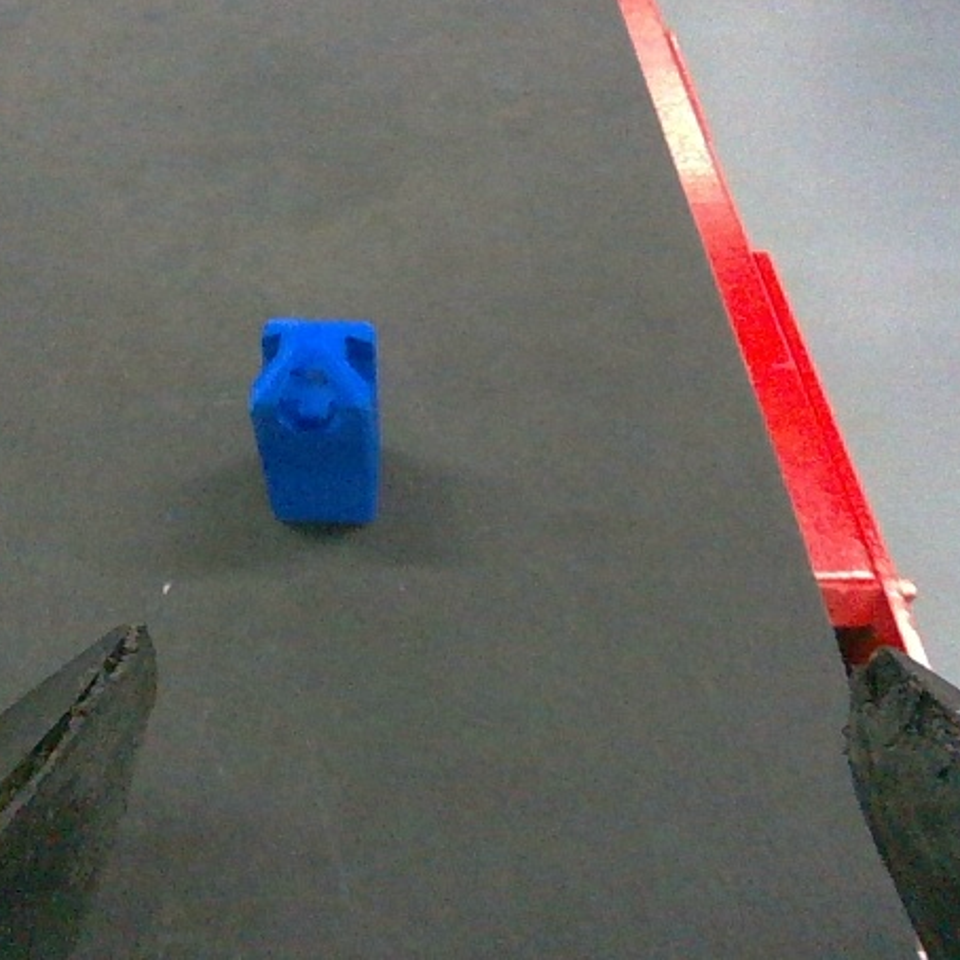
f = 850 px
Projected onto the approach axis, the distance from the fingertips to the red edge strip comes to 20.9 cm.
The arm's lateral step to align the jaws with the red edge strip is 17.4 cm right.
